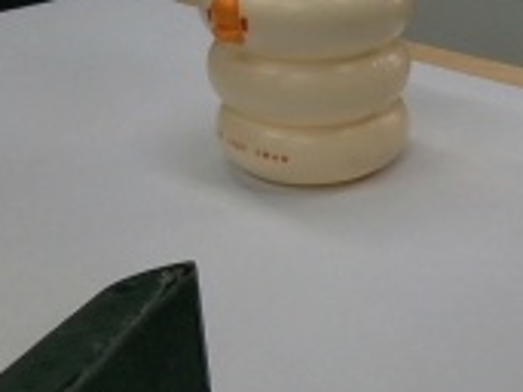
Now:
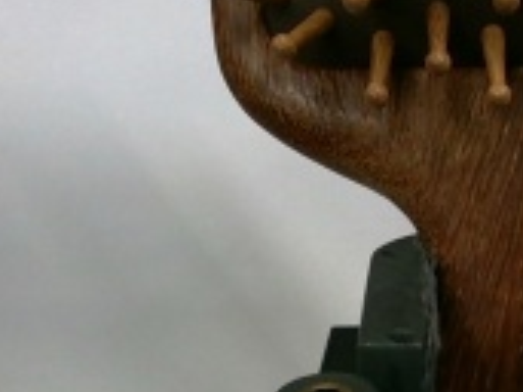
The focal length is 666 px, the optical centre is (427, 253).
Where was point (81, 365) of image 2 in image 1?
out of view
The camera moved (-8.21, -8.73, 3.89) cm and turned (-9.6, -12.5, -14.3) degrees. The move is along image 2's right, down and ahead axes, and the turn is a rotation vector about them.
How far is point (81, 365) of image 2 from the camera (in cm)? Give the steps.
Same point in image 1: out of view, so can't triangulate
Depth by eye ≈ 22.1 cm
